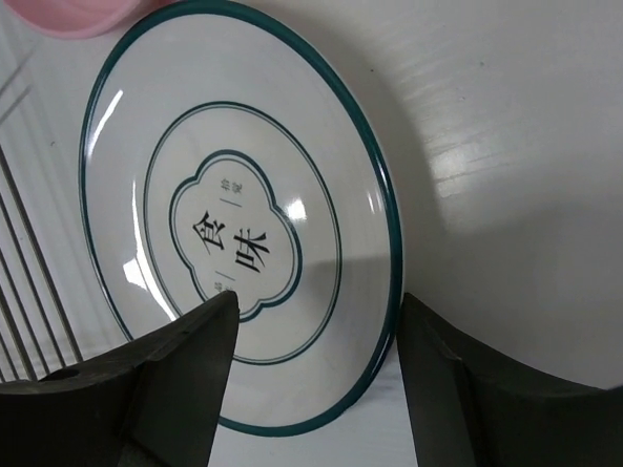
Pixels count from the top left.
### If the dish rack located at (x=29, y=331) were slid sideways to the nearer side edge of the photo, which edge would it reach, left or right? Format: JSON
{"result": "left"}

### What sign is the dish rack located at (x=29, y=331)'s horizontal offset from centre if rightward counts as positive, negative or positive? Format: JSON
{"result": "negative"}

